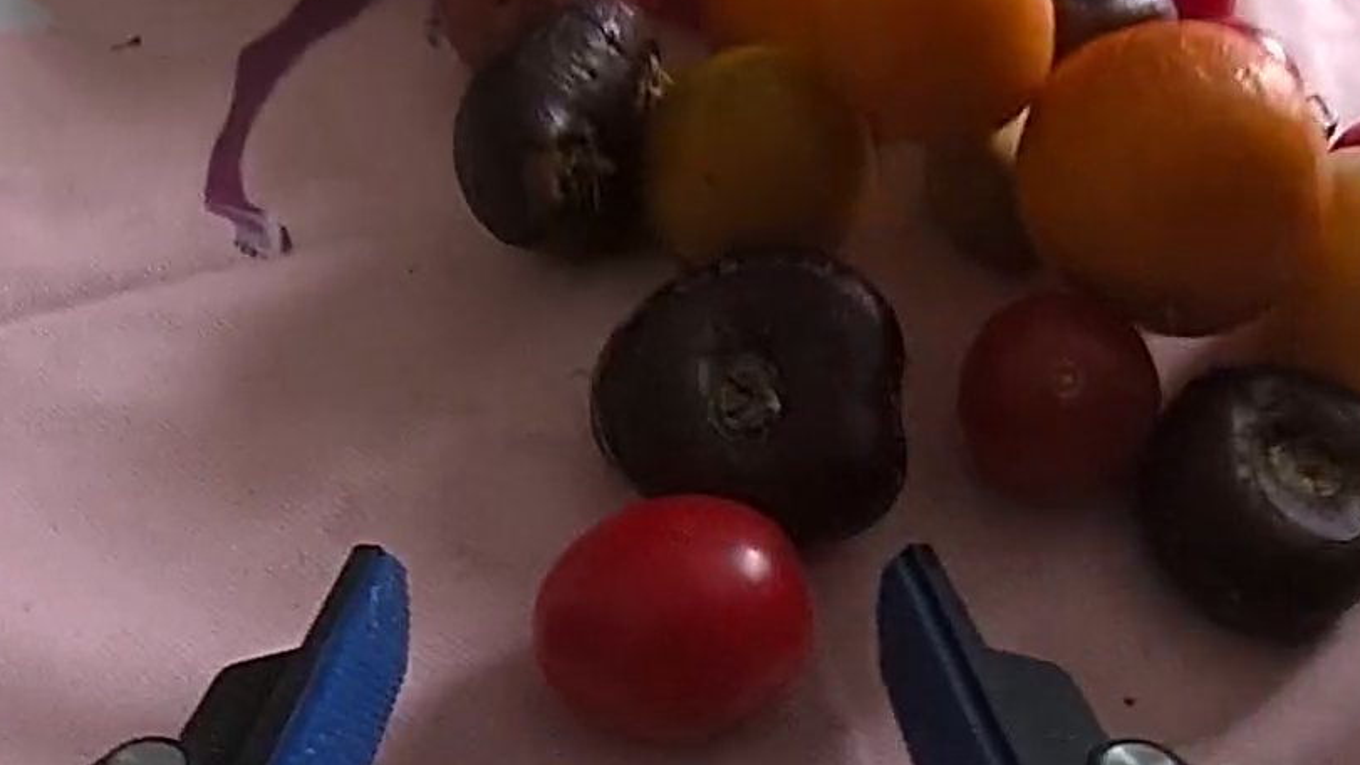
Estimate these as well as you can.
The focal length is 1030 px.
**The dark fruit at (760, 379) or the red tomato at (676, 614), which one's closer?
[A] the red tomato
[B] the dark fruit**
[A] the red tomato

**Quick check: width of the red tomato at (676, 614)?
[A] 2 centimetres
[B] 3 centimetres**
[B] 3 centimetres

